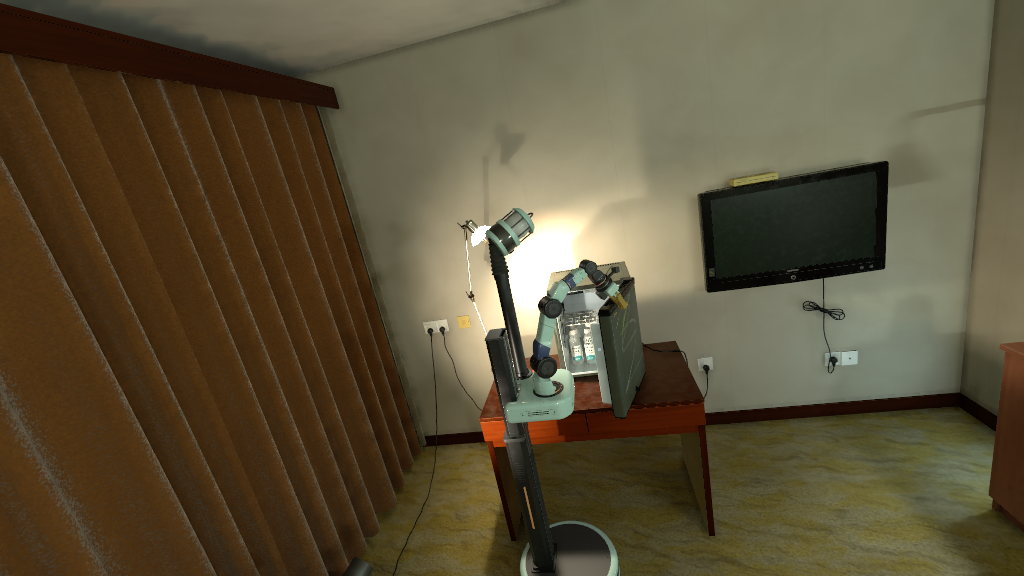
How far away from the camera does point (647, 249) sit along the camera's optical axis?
256.9cm

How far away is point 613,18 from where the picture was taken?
224.6 cm

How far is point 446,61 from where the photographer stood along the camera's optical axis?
2.430 m

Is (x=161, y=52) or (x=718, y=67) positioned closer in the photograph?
(x=161, y=52)

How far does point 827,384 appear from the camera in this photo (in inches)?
104.17

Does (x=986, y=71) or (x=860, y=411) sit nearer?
(x=986, y=71)

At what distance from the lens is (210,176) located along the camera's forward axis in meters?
1.768

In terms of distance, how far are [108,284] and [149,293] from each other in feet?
0.470

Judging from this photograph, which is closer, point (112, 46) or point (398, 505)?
point (112, 46)

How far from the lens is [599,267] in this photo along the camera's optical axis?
7.582ft

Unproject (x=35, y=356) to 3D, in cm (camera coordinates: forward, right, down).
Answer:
(116.3, -127.5, 18.3)

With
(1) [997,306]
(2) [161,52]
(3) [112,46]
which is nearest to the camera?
(3) [112,46]

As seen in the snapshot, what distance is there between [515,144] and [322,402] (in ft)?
5.716

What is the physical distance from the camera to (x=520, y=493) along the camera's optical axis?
1.741 metres

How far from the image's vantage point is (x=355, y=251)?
268.8cm

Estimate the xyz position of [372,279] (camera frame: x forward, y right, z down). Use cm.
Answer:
(283.3, -90.9, -5.5)

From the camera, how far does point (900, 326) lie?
8.142 ft

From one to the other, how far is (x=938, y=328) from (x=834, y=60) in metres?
1.607

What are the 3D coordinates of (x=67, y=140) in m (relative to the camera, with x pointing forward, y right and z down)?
(1.302, -1.331, -0.442)

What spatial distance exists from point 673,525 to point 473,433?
1457mm

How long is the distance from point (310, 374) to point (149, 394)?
78.6 centimetres

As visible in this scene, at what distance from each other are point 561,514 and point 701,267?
160.7cm

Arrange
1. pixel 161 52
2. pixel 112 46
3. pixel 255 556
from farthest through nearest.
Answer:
1. pixel 255 556
2. pixel 161 52
3. pixel 112 46
